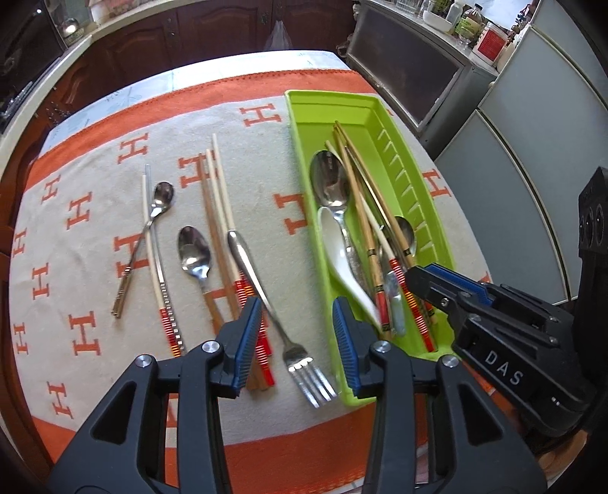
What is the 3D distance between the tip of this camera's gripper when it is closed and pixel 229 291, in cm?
7.7

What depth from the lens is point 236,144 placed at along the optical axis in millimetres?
244

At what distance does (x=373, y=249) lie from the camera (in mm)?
186

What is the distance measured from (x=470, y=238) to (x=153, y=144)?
1.355 feet

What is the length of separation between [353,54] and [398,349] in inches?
44.70

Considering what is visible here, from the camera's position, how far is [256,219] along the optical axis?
0.212m

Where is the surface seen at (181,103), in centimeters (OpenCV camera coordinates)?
(-16.9, -19.7, 26.8)

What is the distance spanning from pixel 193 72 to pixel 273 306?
1.361 feet

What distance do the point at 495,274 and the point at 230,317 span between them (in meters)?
0.684

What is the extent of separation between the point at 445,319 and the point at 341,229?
0.419ft

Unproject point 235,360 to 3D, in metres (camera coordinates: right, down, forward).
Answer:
(-0.022, 0.043, 0.073)

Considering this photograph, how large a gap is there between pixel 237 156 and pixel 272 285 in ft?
0.470

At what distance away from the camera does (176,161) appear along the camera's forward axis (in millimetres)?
228

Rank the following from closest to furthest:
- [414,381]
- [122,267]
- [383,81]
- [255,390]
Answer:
[414,381], [255,390], [122,267], [383,81]

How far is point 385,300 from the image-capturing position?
173 mm

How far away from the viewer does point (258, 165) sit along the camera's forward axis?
0.236 metres

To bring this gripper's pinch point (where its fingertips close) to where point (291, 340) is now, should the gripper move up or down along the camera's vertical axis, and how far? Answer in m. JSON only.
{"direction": "down", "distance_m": 0.047}

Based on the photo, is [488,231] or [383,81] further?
[383,81]

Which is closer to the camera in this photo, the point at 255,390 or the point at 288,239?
the point at 255,390

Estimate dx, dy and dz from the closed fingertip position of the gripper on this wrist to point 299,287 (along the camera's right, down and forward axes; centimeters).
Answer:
(0.1, 0.6, 6.3)

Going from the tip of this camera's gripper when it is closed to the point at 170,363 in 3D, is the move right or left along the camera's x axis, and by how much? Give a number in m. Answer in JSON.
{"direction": "left", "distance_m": 0.047}

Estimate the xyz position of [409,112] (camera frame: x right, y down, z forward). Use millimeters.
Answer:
(381, -427, 644)

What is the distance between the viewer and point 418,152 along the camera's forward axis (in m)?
0.277

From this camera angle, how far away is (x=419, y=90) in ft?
1.863

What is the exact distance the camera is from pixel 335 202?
21.1 centimetres

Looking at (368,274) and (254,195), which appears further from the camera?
(254,195)

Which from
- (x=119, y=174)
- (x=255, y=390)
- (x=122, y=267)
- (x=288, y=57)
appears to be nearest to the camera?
(x=255, y=390)
